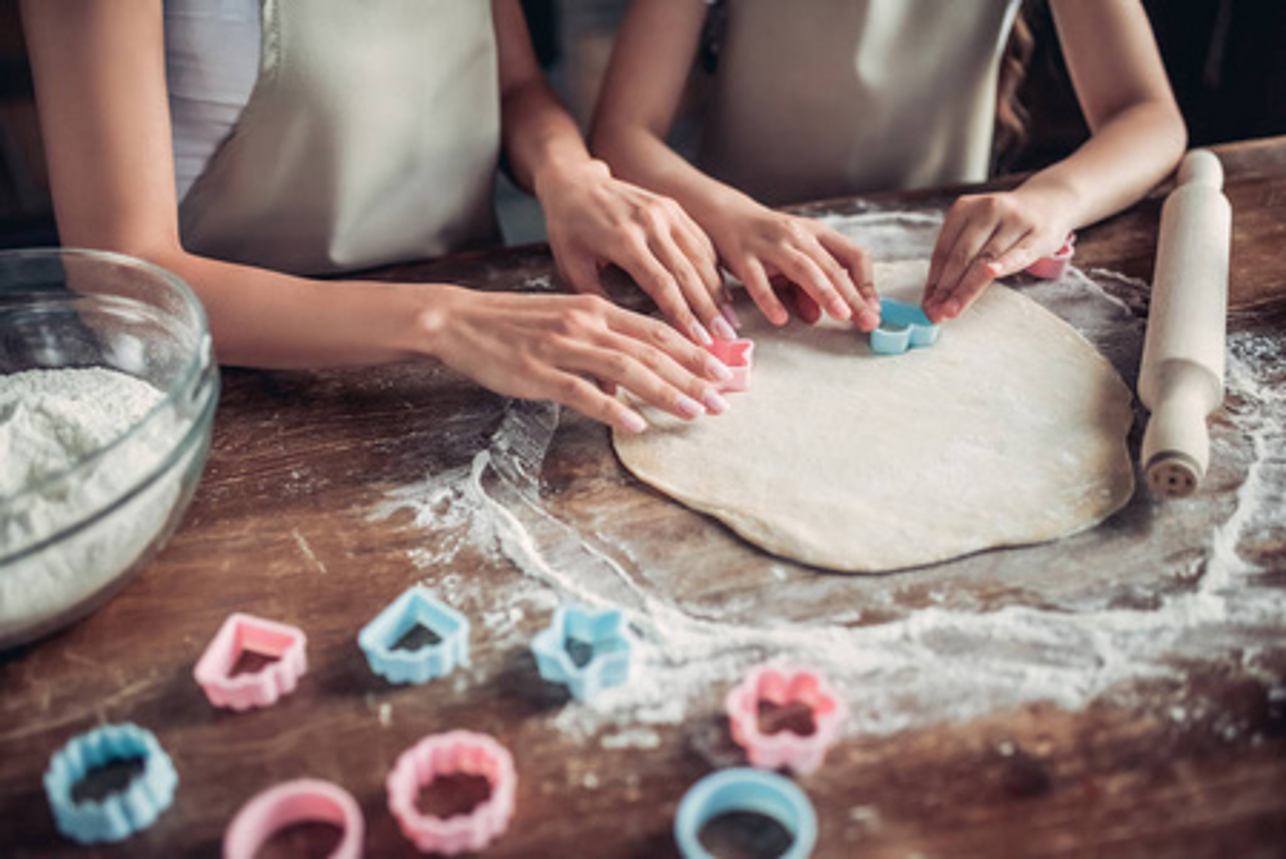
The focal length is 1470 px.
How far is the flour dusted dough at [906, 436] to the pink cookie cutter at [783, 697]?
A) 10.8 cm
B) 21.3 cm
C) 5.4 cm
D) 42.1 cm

B

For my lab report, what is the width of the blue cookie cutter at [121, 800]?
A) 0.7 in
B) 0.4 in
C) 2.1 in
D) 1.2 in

C

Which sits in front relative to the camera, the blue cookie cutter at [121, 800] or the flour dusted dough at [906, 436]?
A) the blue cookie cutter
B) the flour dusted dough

A

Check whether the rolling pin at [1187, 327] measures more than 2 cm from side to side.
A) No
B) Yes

B

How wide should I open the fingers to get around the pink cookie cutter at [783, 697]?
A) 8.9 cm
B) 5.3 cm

B

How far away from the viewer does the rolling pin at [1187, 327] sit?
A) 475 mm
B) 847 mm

B

